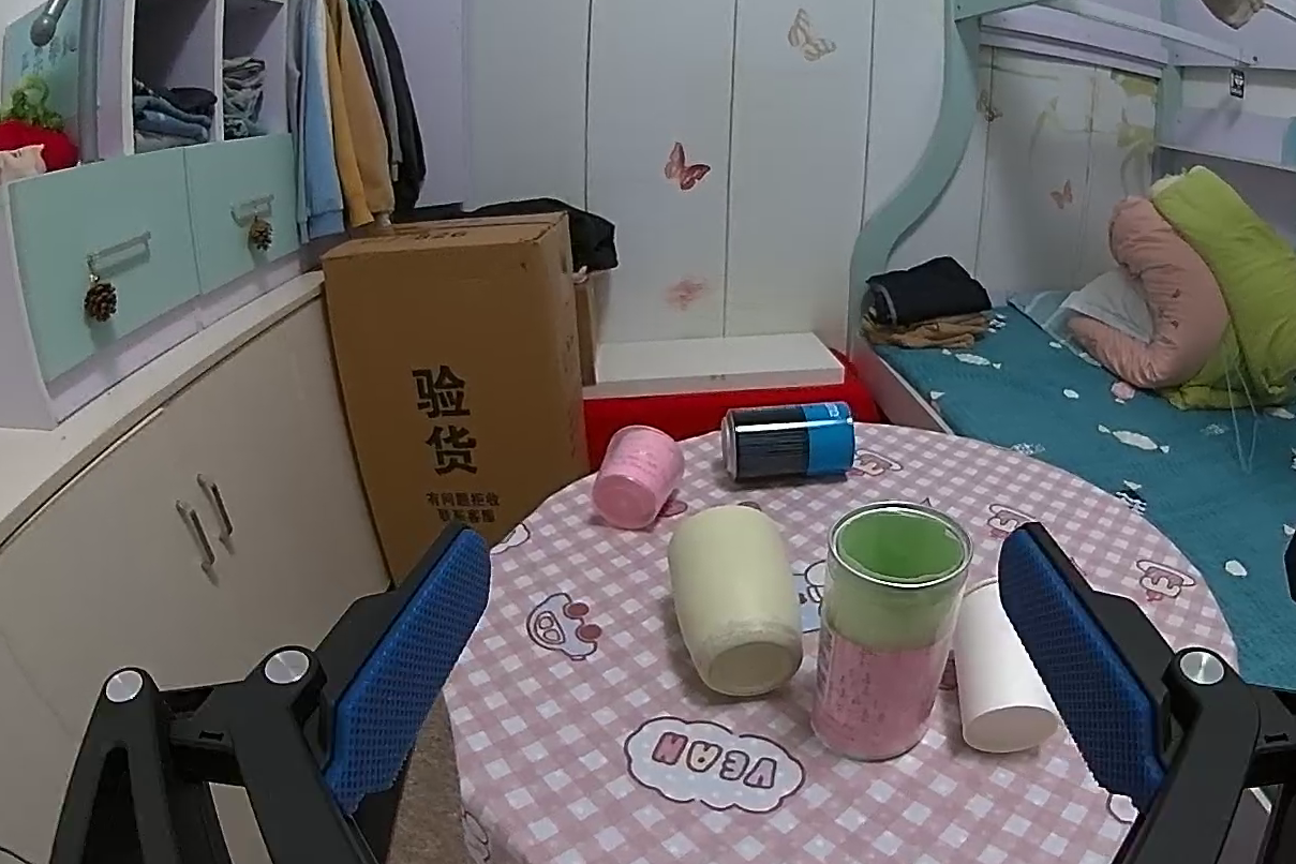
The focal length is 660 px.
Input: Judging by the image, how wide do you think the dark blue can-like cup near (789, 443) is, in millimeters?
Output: The dark blue can-like cup near (789, 443): about 71 mm.
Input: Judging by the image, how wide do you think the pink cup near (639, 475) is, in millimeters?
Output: The pink cup near (639, 475): about 63 mm.
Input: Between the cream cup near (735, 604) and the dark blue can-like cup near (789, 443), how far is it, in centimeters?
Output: Best guess: 23.5 cm.
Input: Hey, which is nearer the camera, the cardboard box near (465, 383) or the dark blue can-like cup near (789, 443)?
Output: the dark blue can-like cup
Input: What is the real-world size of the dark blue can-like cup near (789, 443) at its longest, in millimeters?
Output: It measures roughly 118 mm.
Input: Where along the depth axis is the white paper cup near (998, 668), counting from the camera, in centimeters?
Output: 30.2 cm or so.
